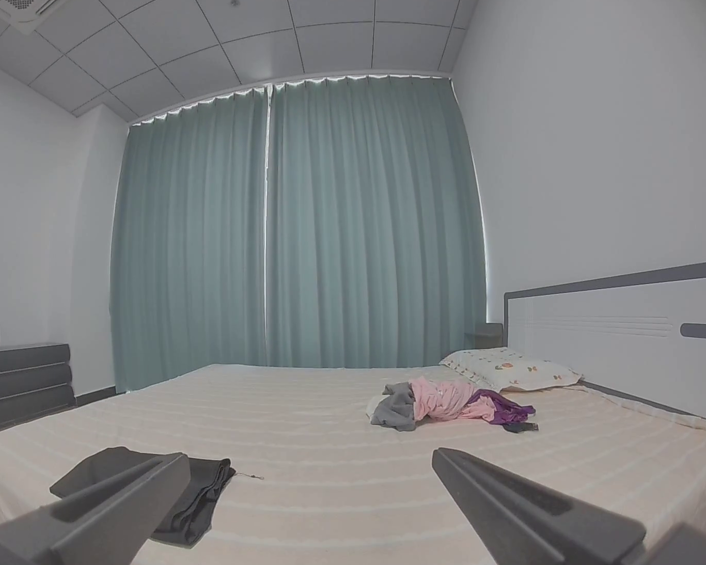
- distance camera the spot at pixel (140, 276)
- about 199cm
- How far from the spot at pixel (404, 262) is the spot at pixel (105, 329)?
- about 275cm
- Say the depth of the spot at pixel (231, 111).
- about 217cm
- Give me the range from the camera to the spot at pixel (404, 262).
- about 201cm
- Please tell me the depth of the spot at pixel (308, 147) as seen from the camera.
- about 211cm
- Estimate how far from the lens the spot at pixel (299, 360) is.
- about 191cm
